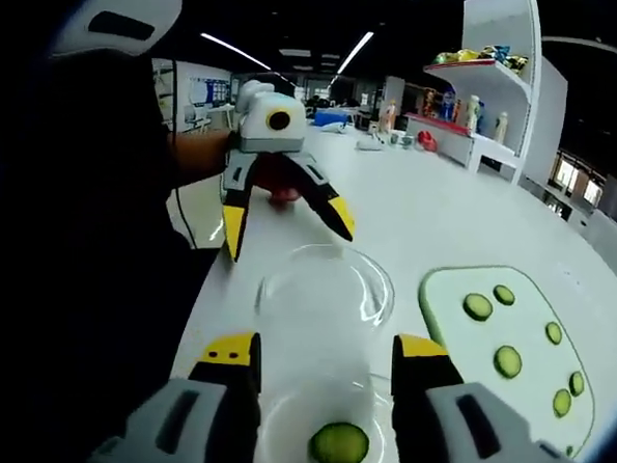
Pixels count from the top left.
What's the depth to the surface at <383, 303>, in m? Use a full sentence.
From the look of it, the surface at <383, 303> is 0.174 metres from the camera.
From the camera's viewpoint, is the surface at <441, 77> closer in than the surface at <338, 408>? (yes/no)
No.
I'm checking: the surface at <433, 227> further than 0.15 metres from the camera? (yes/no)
Yes.
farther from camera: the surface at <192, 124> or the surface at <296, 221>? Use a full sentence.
Between the surface at <296, 221> and the surface at <192, 124>, the one that lies farther from the camera is the surface at <192, 124>.
